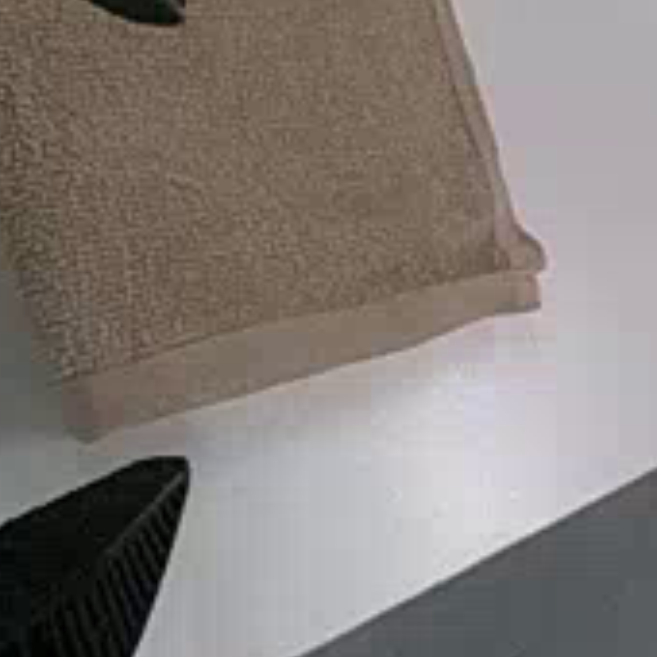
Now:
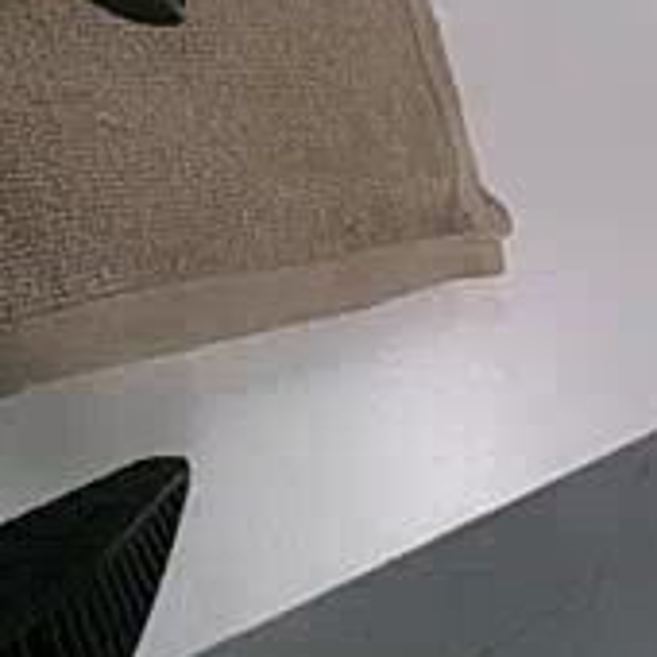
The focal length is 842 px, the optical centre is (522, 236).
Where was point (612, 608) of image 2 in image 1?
[636, 615]
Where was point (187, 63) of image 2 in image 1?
[243, 120]
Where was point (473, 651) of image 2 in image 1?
out of view
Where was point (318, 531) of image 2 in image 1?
[371, 558]
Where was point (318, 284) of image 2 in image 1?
[369, 325]
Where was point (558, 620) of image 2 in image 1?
[583, 627]
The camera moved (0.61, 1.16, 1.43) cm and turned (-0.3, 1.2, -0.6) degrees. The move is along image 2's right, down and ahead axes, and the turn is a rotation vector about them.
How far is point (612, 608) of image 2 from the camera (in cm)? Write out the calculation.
Same point in image 1: (636, 615)
Lens distortion: small
Without the rotation = (636, 615) rotated by (0.3, -1.2, 0.6) degrees = (614, 610)
Disparity in x = 614 - 612 = 2 px, too small to triangulate
Depth by eye ≈ 146.9 cm
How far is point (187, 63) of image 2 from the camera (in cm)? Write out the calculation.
Same point in image 1: (243, 120)
Lens distortion: small
Without the rotation = (243, 120) rotated by (0.3, -1.2, 0.6) degrees = (224, 112)
Disparity in y = 112 - 63 = 49 px
Pixels from centre = 112 - 236 = -124 px
Depth = (focal length * move down - pixels from centre * move ahead) / disparity = (842 * 1.16 - (-124) * 1.43) / 49 = (976.72 - (-177.32)) / 49 = 1154.04 / 49 = 23.6 cm
